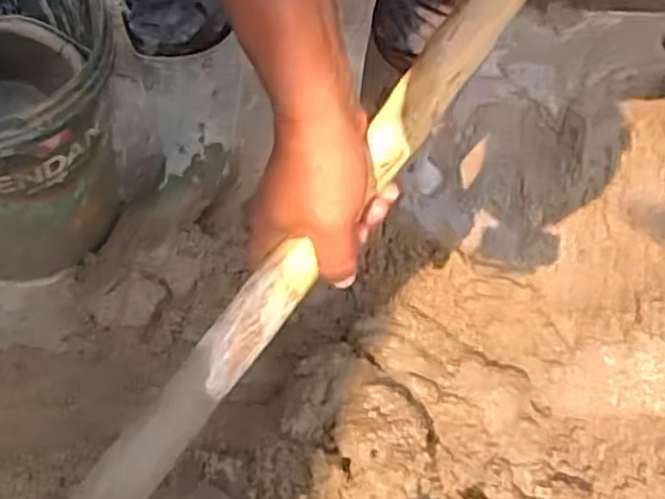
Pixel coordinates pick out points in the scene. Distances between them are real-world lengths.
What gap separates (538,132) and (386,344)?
49.4cm

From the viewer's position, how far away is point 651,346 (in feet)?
2.995

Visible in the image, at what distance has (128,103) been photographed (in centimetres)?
109.2

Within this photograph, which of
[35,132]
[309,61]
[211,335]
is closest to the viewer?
[309,61]

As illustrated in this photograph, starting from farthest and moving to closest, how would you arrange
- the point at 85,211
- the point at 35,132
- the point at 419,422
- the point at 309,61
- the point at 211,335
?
the point at 85,211 > the point at 419,422 > the point at 35,132 > the point at 211,335 > the point at 309,61

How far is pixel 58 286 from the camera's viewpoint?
36.63 inches

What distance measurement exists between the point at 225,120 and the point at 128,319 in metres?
0.291

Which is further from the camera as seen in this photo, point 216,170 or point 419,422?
point 216,170

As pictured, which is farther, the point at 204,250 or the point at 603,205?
the point at 603,205

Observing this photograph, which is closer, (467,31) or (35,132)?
(467,31)

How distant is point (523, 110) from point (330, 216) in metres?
0.831

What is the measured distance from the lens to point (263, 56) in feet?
1.328

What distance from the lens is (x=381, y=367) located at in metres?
0.812

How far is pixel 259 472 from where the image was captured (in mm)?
701

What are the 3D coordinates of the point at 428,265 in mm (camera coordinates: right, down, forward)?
(121, 21, 946)

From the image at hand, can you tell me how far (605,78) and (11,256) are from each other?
943 millimetres

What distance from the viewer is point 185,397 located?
44.6cm

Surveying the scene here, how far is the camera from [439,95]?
0.458 metres

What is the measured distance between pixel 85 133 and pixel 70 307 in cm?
28.9

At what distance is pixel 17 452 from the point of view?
31.03 inches

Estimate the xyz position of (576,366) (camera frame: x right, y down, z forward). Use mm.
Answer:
(299, 147, 929)

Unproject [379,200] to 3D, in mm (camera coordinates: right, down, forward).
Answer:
(28, -32, 456)

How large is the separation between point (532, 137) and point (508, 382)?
0.458 metres
